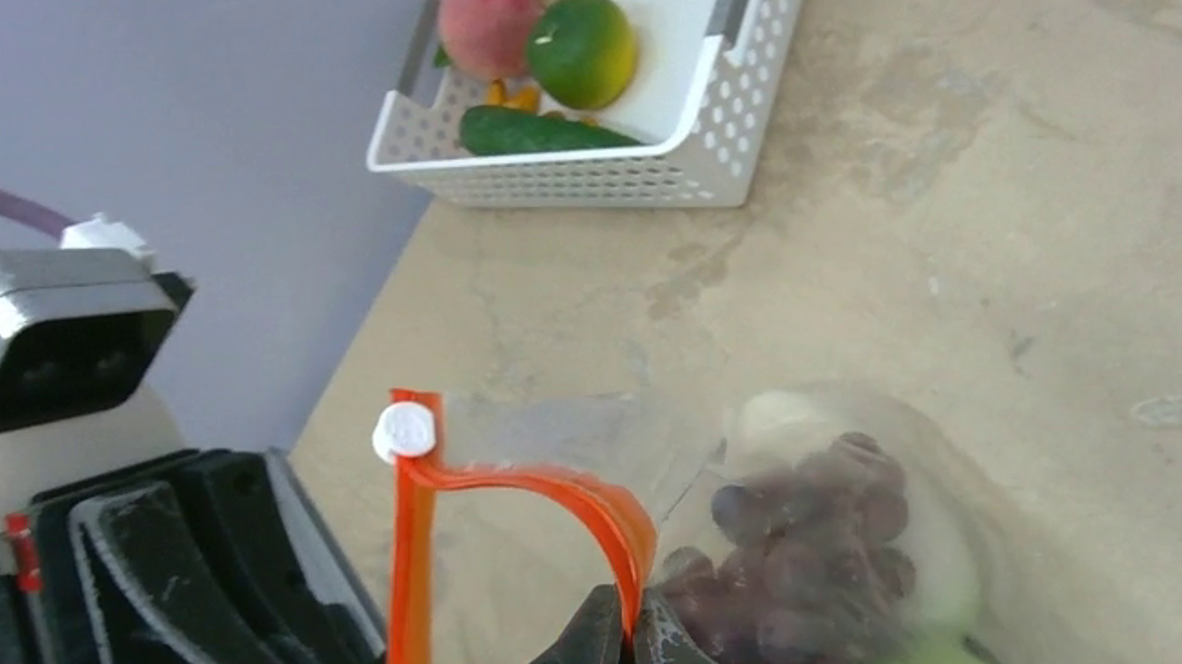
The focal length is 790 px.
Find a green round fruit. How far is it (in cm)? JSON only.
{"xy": [579, 51], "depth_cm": 50.8}
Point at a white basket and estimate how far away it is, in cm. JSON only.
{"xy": [724, 6], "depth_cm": 40.2}
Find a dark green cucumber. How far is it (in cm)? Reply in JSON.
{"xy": [499, 129], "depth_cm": 52.0}
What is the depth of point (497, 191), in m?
0.550
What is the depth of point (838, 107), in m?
0.441
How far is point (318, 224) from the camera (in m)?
0.641
